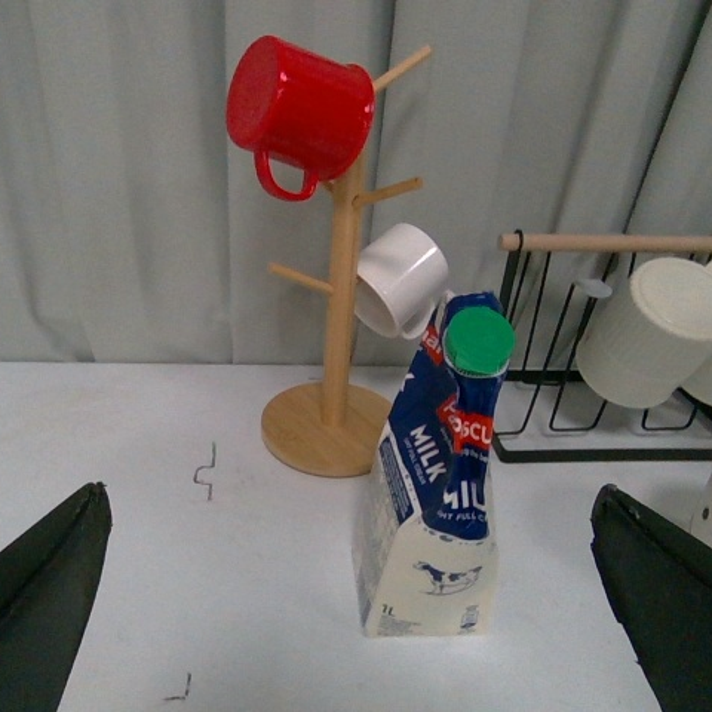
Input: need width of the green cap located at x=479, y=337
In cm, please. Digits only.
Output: 3.0
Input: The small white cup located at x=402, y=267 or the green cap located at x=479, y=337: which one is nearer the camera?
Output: green cap
